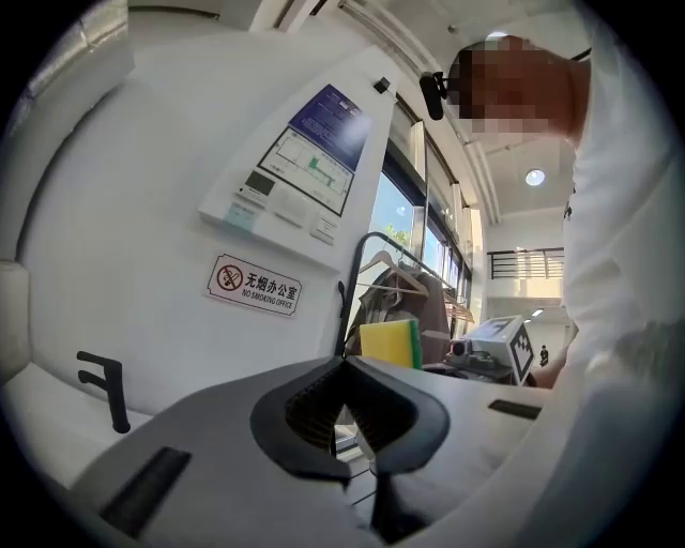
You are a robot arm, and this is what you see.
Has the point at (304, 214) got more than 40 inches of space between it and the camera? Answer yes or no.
No

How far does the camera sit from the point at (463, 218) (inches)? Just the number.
137.0

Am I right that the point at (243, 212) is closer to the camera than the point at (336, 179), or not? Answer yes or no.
Yes

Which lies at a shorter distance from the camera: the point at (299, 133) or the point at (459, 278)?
point at (299, 133)

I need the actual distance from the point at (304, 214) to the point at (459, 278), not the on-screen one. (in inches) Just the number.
119.4

